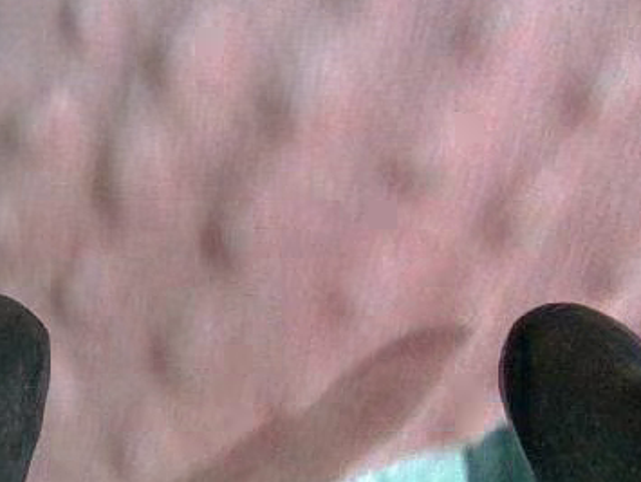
Q: What's the depth to the spot at pixel (390, 183), in millimeters? No need to be exact. Don't use digits.
A: One hundred eleven millimetres
Q: Estimate depth: the spot at pixel (324, 235). In millimeters, please. No need to be exact. Don't use digits.
A: One hundred thirteen millimetres
Q: When you look at this picture and think about how far things are from the camera, which would you say is nearer, the spot at pixel (540, 383) or the spot at pixel (517, 257)?
A: The spot at pixel (540, 383)
Q: I'd like the distance from the camera to the spot at pixel (69, 139). In millimeters, please. No need to be exact. Don't use digits.
A: One hundred sixteen millimetres
Q: distance from the spot at pixel (517, 257) to the spot at pixel (419, 331), in millimeters? No need to be exact. Don't use digits.
A: Nineteen millimetres
Q: How far off is the spot at pixel (419, 331) from whoever took this picture, in millimeters? No need to be exact. Don't use digits.
A: One hundred twenty-one millimetres
Q: Next, the distance between the spot at pixel (324, 235) and the spot at pixel (390, 183). In millimeters, please. No need to be exact. Don't use digits.
A: Thirteen millimetres
Q: How far is the spot at pixel (85, 235) from me, looking through this camera, in millimeters? No need to be exact. Don't use digits.
A: One hundred eighteen millimetres
